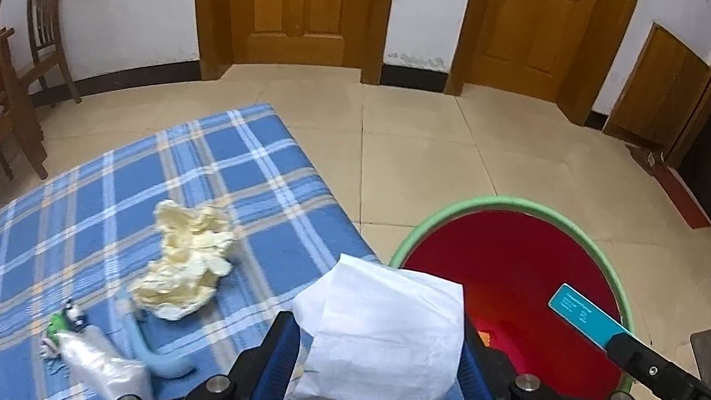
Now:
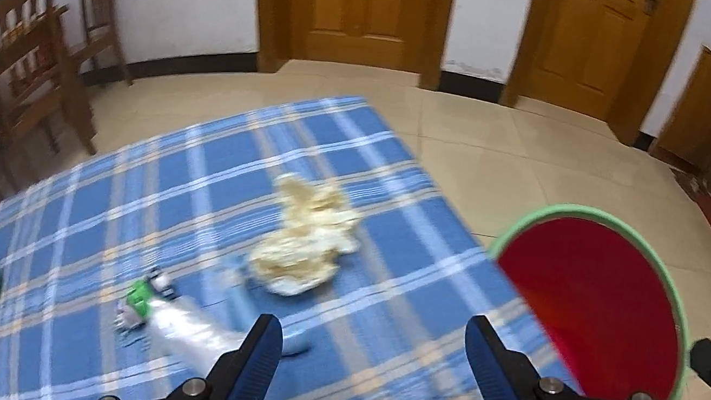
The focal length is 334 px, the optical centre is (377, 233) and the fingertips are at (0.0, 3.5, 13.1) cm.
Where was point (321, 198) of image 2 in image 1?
[200, 222]
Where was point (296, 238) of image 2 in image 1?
[171, 266]
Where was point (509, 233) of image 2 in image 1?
[421, 230]
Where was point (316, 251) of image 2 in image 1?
[190, 276]
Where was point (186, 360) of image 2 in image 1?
[92, 386]
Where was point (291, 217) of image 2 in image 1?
[169, 244]
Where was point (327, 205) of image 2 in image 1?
[205, 228]
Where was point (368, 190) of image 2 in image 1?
[260, 204]
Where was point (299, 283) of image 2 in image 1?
[180, 308]
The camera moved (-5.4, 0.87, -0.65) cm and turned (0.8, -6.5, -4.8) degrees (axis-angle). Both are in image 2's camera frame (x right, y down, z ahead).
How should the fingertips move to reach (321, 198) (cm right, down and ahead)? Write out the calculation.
Match in image 1: (200, 222)
Lens distortion: too large to triangulate
Depth by eye ≈ 20.5 cm
Right of the camera = (x - centre x) * depth / focal length = (321 - 377) * 20.5 / 334 = -3.4 cm
Down from the camera = (y - centre y) * depth / focal length = (198 - 233) * 20.5 / 334 = -2.1 cm
Offset = (right, down, depth) - fingertips = (-3.4, -2.1, 20.5) - (0.0, 3.5, 13.1) = (-3.4, -5.6, 7.4) cm
Between the fingers? no
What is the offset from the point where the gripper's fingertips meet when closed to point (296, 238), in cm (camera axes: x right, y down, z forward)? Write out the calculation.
Match in image 1: (171, 266)
Lens distortion: too large to triangulate
Depth by eye ≈ 18.5 cm
Right of the camera = (x - centre x) * depth / focal length = (296 - 377) * 18.5 / 334 = -4.5 cm
Down from the camera = (y - centre y) * depth / focal length = (238 - 233) * 18.5 / 334 = 0.3 cm
Offset = (right, down, depth) - fingertips = (-4.5, 0.3, 18.5) - (0.0, 3.5, 13.1) = (-4.5, -3.2, 5.4) cm
Between the fingers? no
